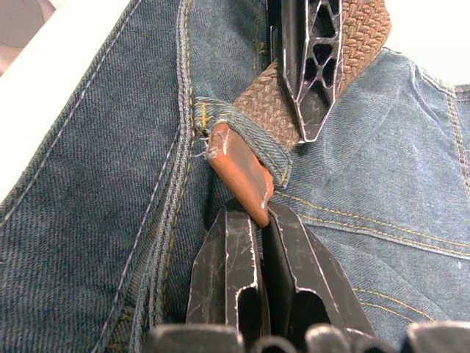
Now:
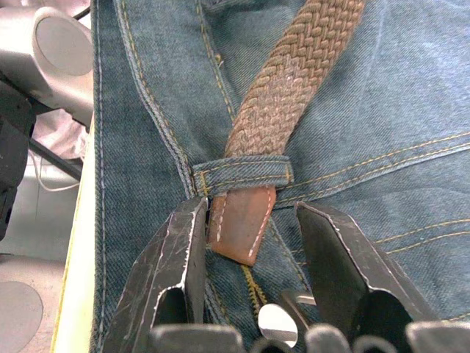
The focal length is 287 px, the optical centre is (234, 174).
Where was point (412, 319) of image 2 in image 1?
on the gripper
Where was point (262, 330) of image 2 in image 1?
out of view
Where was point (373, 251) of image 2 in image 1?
on the gripper
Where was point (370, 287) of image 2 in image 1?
on the gripper
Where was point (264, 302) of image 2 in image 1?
out of view
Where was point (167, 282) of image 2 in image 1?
on the gripper
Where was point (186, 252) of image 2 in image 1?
on the gripper
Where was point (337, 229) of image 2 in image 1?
on the gripper
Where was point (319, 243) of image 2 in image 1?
on the gripper
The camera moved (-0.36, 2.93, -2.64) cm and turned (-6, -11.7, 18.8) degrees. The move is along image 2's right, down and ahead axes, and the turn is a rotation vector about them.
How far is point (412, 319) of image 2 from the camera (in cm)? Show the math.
Match in image 1: it moves with the camera, so can't triangulate
Depth ≈ 5.5 cm
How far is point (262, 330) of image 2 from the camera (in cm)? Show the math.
Match in image 1: out of view, so can't triangulate
Depth ≈ 9.1 cm
